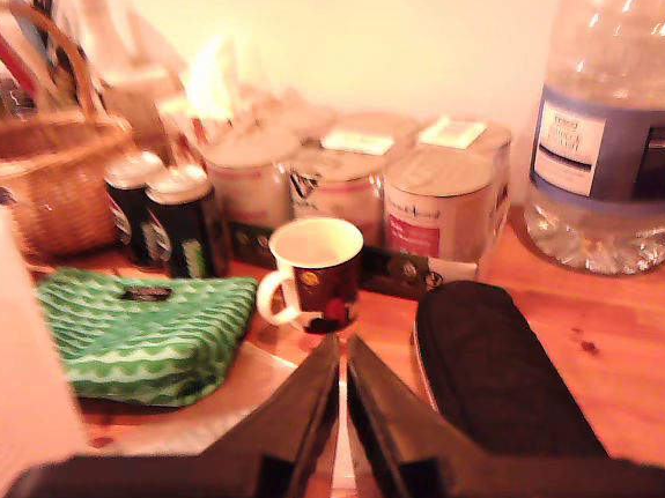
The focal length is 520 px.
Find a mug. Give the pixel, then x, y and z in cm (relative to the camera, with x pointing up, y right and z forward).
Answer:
(313, 273), at (-2.0, -1.5, 43.6)

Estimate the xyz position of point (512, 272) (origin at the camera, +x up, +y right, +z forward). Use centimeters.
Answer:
(-2.4, 18.8, 54.6)

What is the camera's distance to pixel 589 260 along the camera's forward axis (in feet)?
1.74

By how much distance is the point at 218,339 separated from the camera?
41.4 cm

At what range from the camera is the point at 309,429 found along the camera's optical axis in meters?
0.09

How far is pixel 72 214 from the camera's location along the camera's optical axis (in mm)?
570

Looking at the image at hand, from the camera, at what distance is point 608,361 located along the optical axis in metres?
0.43

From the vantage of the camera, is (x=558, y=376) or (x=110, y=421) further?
(x=110, y=421)

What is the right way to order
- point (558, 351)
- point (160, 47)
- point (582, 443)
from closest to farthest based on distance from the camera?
point (582, 443)
point (558, 351)
point (160, 47)

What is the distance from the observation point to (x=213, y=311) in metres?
0.45

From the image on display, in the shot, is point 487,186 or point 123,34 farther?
point 123,34

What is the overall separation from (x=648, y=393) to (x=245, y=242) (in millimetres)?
392

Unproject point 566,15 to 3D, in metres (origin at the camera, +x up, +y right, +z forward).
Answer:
(0.210, 0.210, 0.470)

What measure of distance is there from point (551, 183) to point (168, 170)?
38.2cm

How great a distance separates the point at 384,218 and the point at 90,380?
285 mm

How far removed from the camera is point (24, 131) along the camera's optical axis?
0.67 m

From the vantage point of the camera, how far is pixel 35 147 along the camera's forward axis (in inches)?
26.87

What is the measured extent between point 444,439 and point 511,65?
0.57 m

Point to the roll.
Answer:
(9, 354)
